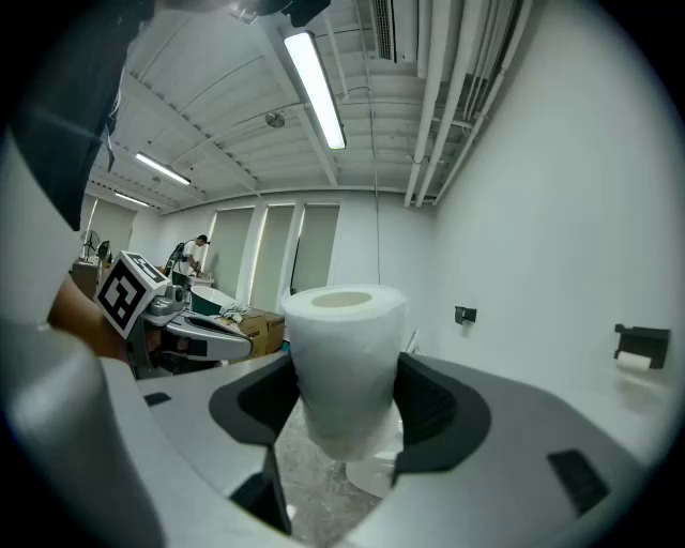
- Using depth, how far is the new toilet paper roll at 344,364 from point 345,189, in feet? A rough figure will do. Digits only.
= 10
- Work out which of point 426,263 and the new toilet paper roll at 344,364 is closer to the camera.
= new toilet paper roll at 344,364
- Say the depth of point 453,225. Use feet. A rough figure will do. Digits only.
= 5
